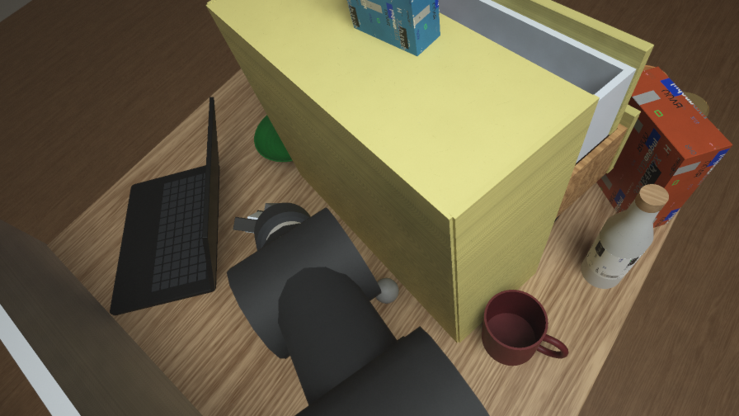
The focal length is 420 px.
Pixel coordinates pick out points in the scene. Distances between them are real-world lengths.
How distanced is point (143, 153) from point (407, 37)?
2.389 meters

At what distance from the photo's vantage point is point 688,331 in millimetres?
1440

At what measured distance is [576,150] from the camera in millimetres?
426

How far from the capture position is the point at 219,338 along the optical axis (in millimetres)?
756

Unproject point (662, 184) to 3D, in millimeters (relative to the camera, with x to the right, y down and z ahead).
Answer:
(411, -33, 593)

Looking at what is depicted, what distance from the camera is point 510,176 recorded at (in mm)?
355

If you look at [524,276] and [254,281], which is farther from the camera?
[524,276]

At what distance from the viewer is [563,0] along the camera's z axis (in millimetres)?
2414

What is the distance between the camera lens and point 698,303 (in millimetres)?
1478

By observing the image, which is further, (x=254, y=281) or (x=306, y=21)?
(x=306, y=21)

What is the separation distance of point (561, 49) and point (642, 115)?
0.214m

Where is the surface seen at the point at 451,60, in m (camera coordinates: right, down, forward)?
(0.084, -0.150, 0.432)

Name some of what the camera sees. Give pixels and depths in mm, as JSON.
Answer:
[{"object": "box", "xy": [664, 147], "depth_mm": 568}, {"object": "laptop", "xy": [171, 235], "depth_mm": 879}, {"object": "bottle", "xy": [623, 238], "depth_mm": 554}, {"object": "ball", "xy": [388, 290], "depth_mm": 699}]

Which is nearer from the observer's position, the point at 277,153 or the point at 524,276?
the point at 524,276

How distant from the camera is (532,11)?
0.480 metres

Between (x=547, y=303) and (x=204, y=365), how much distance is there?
23.12 inches

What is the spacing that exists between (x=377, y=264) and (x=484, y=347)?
22.9cm

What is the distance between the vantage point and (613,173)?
70.9 centimetres
